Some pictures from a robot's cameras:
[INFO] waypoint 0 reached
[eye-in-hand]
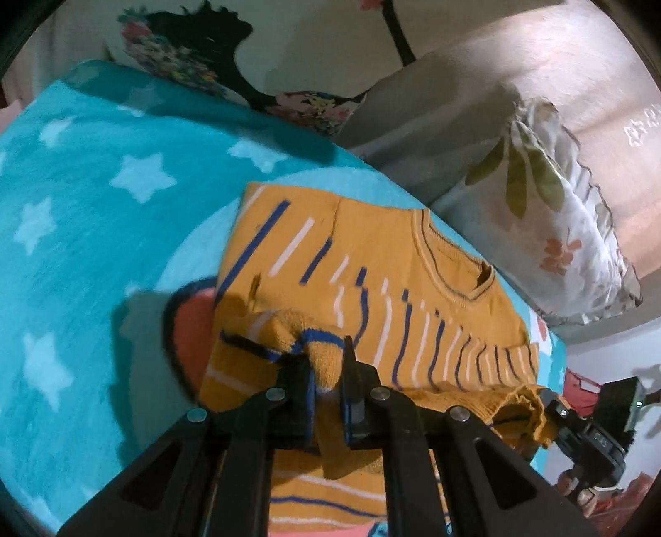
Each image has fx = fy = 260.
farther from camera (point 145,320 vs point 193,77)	Point 193,77
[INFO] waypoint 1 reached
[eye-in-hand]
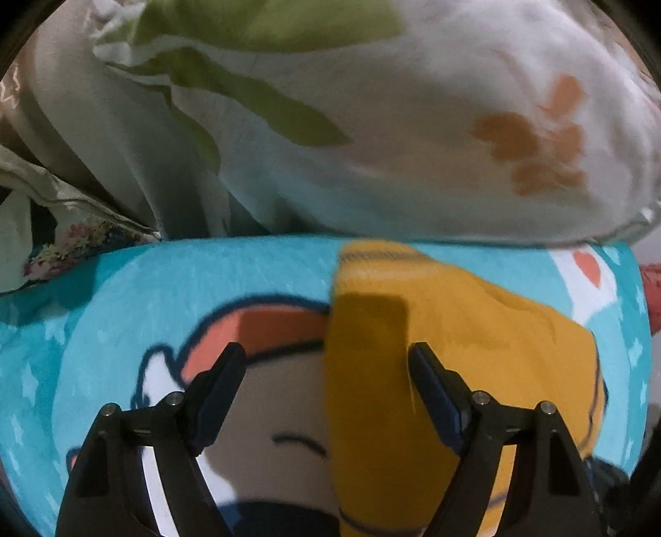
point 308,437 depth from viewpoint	123 mm
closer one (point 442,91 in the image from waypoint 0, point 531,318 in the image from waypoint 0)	Point 442,91 in the image from waypoint 0
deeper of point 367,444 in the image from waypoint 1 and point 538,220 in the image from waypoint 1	Point 538,220 in the image from waypoint 1
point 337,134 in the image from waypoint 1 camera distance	87 mm
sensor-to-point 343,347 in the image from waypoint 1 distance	109 mm
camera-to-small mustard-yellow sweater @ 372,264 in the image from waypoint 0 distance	202 mm
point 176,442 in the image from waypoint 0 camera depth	49 mm
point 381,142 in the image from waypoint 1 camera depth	88 mm
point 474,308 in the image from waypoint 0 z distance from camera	254 mm
